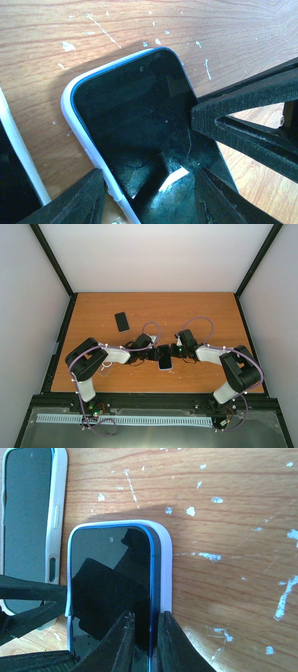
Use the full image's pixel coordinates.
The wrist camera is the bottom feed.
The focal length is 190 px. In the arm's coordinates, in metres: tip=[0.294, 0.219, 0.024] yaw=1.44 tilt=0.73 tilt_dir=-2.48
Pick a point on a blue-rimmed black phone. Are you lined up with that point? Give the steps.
Blue-rimmed black phone: pixel (110, 577)
Going straight down, the gripper lands at: (147, 618)
Offset right in the picture ≈ -0.024 m
Offset up in the picture ≈ 0.018 m
Picture right, in the arm's axes = (cos(yaw), sin(yaw)) = (cos(1.44), sin(1.44)) = (0.130, 0.991)
Picture up, in the arm's axes = (-sin(yaw), cos(yaw)) = (-0.991, 0.130)
Move = offset right × picture right + offset up × picture up = -0.024 × (0.130, 0.991) + 0.018 × (-0.991, 0.130) = (-0.021, -0.021) m
Goal = tip + move = (0.294, 0.219) + (-0.021, -0.021) = (0.273, 0.198) m
Distance to move = √((-0.021)² + (-0.021)²) = 0.030 m
Lined up (within 0.02 m)? 0.030 ≥ 0.02, so no
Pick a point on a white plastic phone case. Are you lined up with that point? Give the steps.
White plastic phone case: pixel (165, 557)
Going straight down, the gripper lands at: (147, 618)
Offset right in the picture ≈ 0.008 m
Offset up in the picture ≈ 0.029 m
Picture right, in the arm's axes = (cos(yaw), sin(yaw)) = (cos(1.44), sin(1.44)) = (0.130, 0.991)
Picture up, in the arm's axes = (-sin(yaw), cos(yaw)) = (-0.991, 0.130)
Move = offset right × picture right + offset up × picture up = 0.008 × (0.130, 0.991) + 0.029 × (-0.991, 0.130) = (-0.028, 0.012) m
Goal = tip + move = (0.294, 0.219) + (-0.028, 0.012) = (0.266, 0.231) m
Distance to move = √((-0.028)² + 0.012²) = 0.030 m
Lined up (within 0.02 m)? 0.030 ≥ 0.02, so no
